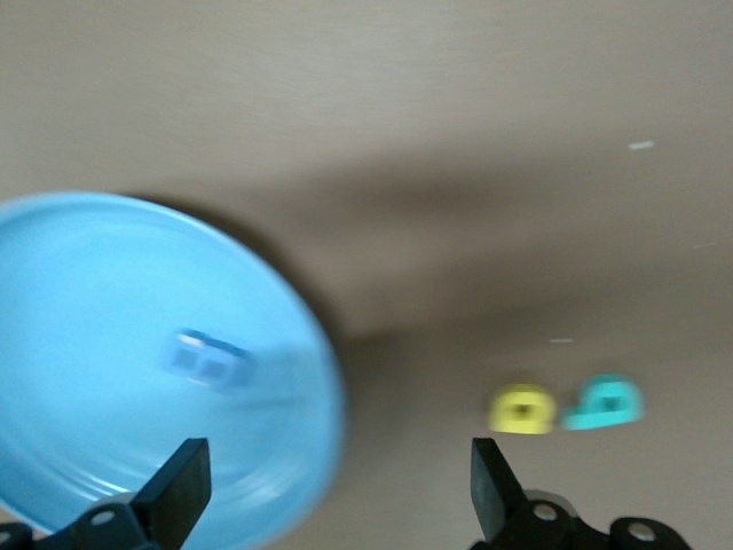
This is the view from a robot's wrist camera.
Please state the horizontal and vertical adjustment that aligns the gripper's axis with the blue plate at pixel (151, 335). Give it in millimeters. Left by 96 millimeters / up by 31 millimeters.
